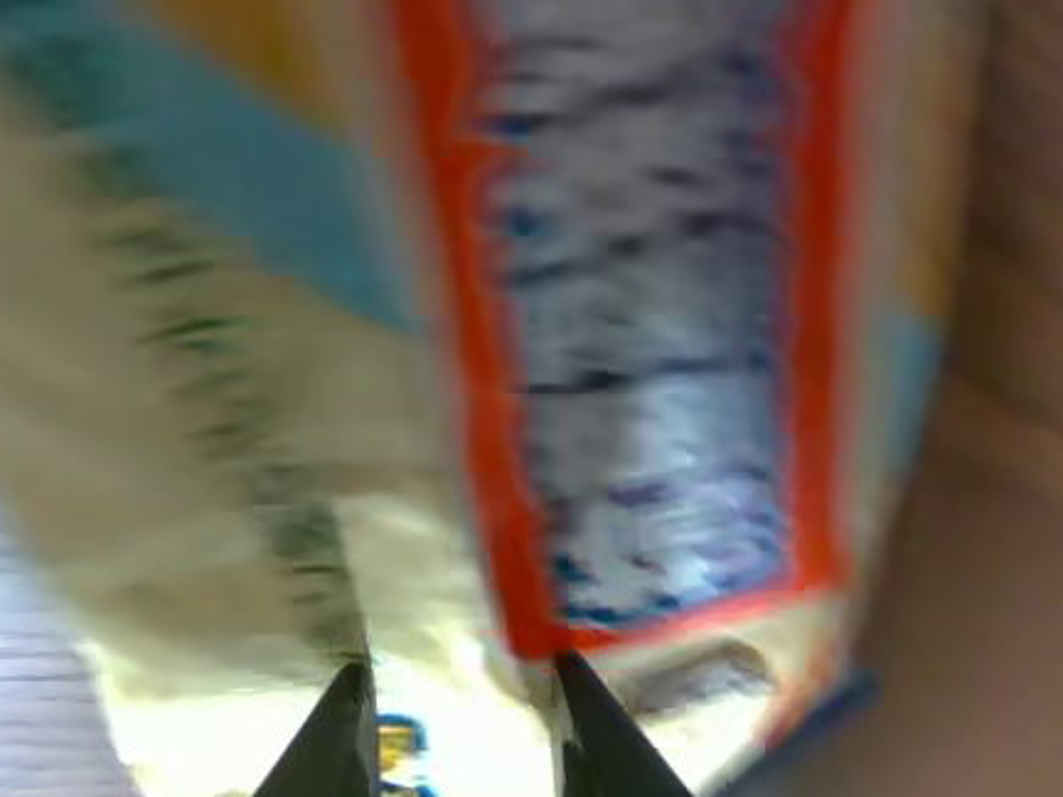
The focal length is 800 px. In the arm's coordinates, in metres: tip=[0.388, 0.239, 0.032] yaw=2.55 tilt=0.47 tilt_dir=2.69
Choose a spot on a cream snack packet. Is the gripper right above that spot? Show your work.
Cream snack packet: pixel (82, 158)
Going straight down, the gripper lands at: (372, 633)
Error right in the picture ≈ -0.029 m
Error up in the picture ≈ 0.064 m
Picture right, in the arm's axes = (cos(yaw), sin(yaw)) = (cos(2.55), sin(2.55)) = (-0.830, 0.558)
Picture up, in the arm's axes = (-sin(yaw), cos(yaw)) = (-0.558, -0.830)
Move = error right × picture right + error up × picture up = -0.029 × (-0.830, 0.558) + 0.064 × (-0.558, -0.830) = (-0.012, -0.069) m
Goal = tip + move = (0.388, 0.239) + (-0.012, -0.069) = (0.376, 0.170) m
Length of the move = √((-0.012)² + (-0.069)²) = 0.070 m
Lined up (within 0.02 m)? 0.070 ≥ 0.02, so no
